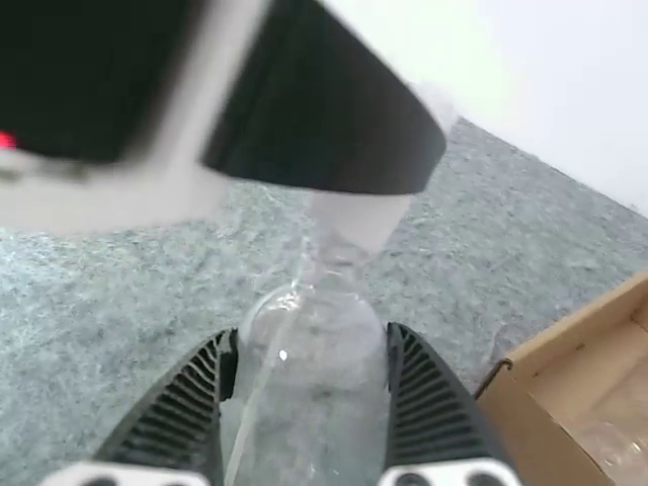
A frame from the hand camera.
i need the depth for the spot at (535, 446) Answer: Approximately 19.2 centimetres.
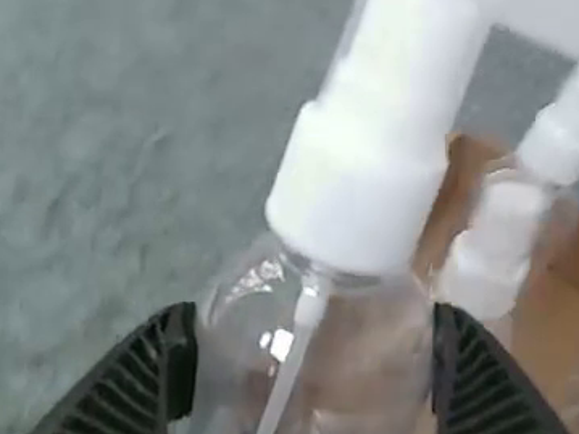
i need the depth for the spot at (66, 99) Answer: Approximately 39.4 centimetres.
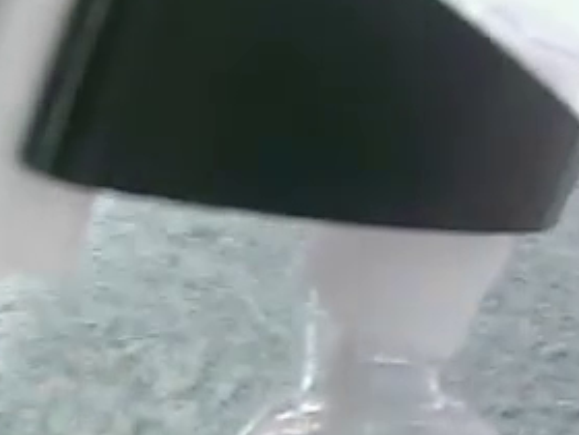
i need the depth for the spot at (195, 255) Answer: Approximately 39.1 centimetres.
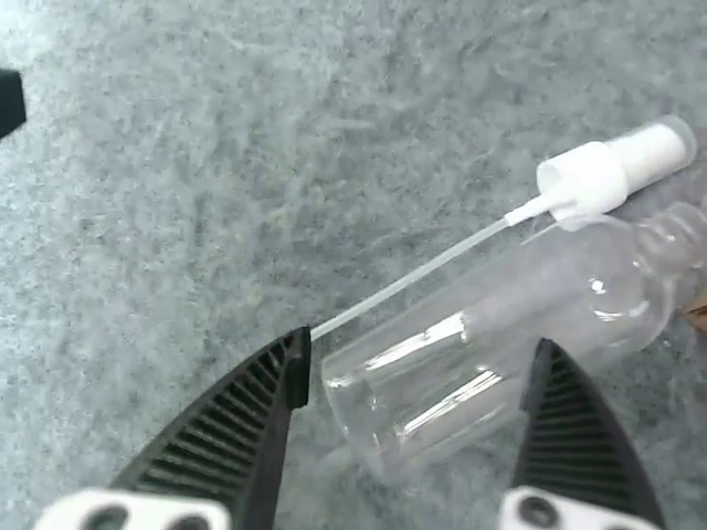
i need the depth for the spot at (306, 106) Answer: Approximately 20.0 centimetres.
